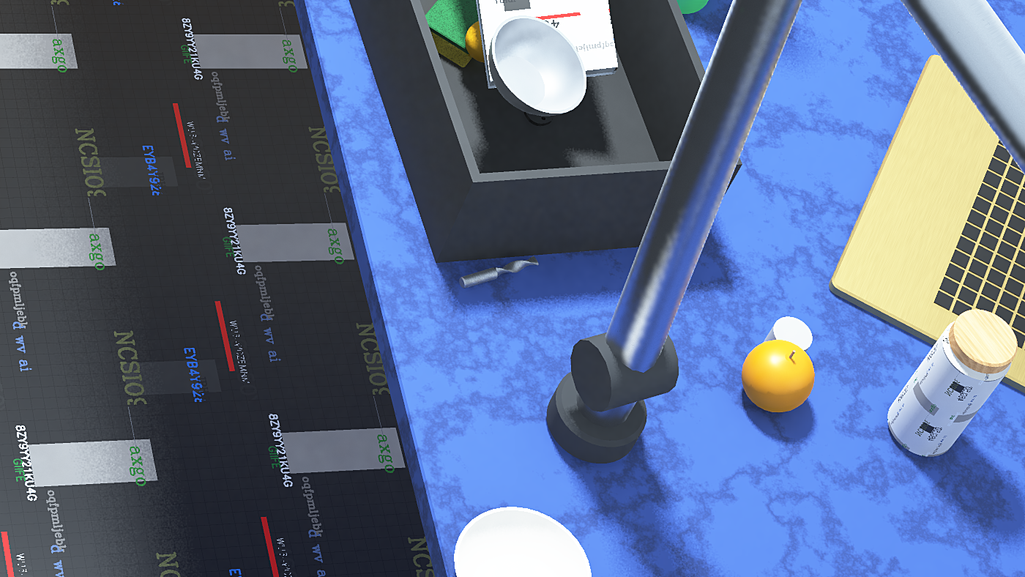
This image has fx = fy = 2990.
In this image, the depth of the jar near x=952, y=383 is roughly 2.6 meters.
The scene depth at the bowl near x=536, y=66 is 2.7 meters.
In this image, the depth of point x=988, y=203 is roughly 2.9 meters.
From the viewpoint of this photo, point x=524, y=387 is 2.6 meters away.
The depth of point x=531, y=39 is 2.7 meters.
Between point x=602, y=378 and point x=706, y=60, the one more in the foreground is point x=602, y=378.
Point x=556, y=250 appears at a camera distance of 2.7 meters.
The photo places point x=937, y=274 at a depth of 2.8 meters.
